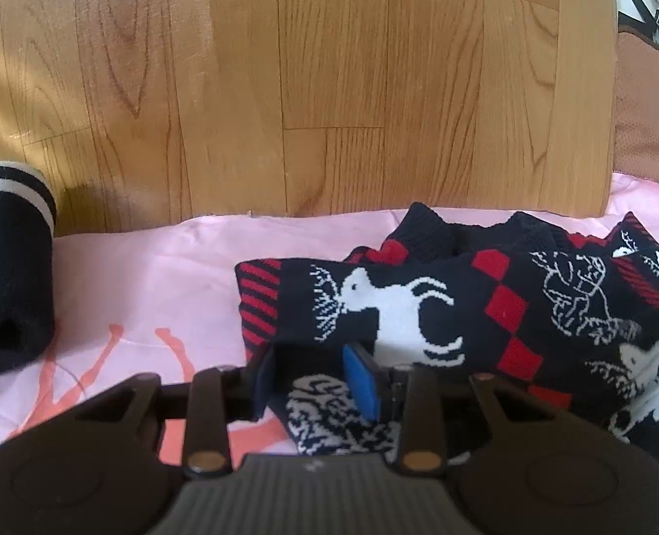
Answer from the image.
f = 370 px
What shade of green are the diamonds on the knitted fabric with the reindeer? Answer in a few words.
They're red, not green.
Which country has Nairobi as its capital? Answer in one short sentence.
Nairobi is the capital of Kenya.
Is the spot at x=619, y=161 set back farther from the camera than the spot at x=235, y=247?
Yep.
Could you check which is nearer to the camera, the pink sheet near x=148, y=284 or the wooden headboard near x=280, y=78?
The pink sheet.
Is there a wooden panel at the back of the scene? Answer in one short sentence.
Yes, a wooden panel stands at the back.
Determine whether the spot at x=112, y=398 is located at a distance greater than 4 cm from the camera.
Yep.
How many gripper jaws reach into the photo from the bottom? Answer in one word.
Two
